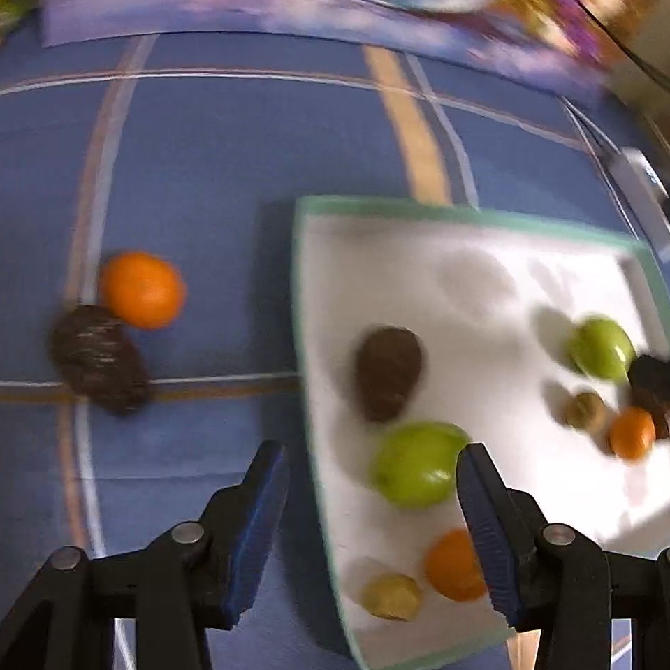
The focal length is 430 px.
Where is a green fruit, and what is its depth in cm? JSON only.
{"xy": [413, 465], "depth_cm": 17.3}
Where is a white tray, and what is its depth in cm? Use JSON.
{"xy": [491, 289], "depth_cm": 25.9}
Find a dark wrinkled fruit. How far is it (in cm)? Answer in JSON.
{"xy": [99, 362], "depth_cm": 15.4}
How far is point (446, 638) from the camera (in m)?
0.170
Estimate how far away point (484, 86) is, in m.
0.352
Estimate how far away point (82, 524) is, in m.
0.147
